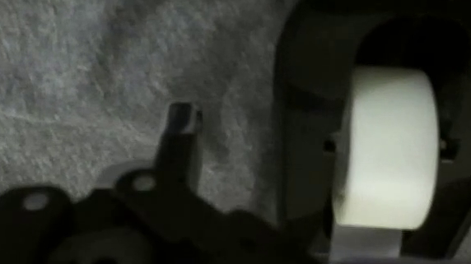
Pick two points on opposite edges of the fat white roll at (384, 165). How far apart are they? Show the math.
Physical size ≈ 2.4 cm
Opposite edges: (335, 161), (438, 171)
Size in the image = √((438 - 335)² + (171 - 161)²) = 103 px
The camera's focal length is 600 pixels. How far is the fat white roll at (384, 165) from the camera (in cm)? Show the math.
Depth = focal length × physical size / size in the image = 600 × 2.4 / 103 = 14.0 cm
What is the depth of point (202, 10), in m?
0.197
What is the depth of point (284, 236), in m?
0.093
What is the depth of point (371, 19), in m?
0.130
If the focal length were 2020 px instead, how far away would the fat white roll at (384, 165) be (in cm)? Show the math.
Depth = focal length × physical size / size in the image = 2020 × 2.4 / 103 = 47.1 cm
